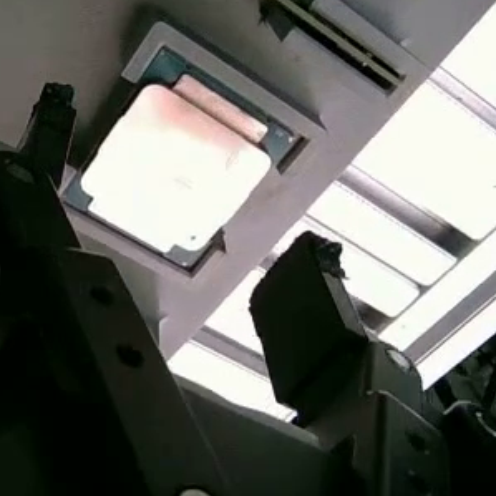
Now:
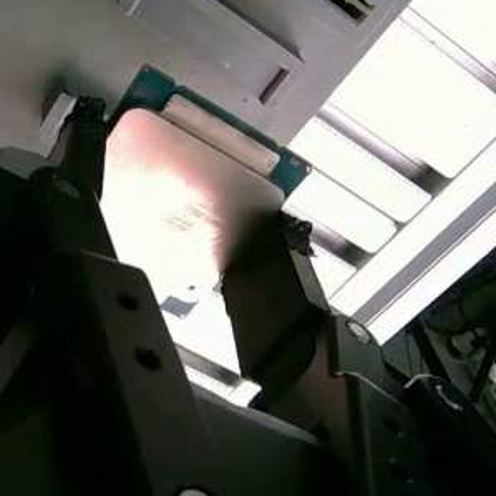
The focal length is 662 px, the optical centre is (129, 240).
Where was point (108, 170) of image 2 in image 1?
hidden
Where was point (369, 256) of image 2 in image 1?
[389, 320]
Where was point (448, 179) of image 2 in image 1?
[475, 241]
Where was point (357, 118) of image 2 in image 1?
[380, 179]
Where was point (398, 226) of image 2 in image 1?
[422, 289]
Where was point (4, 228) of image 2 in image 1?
moved
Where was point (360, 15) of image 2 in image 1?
[390, 86]
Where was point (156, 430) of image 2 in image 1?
on the gripper
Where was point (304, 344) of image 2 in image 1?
moved
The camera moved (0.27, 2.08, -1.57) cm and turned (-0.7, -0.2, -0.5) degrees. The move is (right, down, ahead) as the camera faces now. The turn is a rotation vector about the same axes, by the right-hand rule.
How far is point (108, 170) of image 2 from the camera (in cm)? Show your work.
In image 1: hidden, so can't triangulate
Depth by eye ~ 14.1 cm
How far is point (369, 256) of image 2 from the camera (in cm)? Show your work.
In image 1: (389, 320)
Lens distortion: small
Corrected for the turn = (389, 320) rotated by (0.7, 0.2, 0.5) degrees = (391, 314)
Parallax in y = 314 - 256 = 58 px
Pixels from centre = 314 - 240 = 74 px
Depth = (focal length * move down - pixels from centre * move ahead) / parallax = (662 * 2.08 - 74 * (-1.57)) / 58 = (1376.96 - (-116.18)) / 58 = 1493.14 / 58 = 25.7 cm
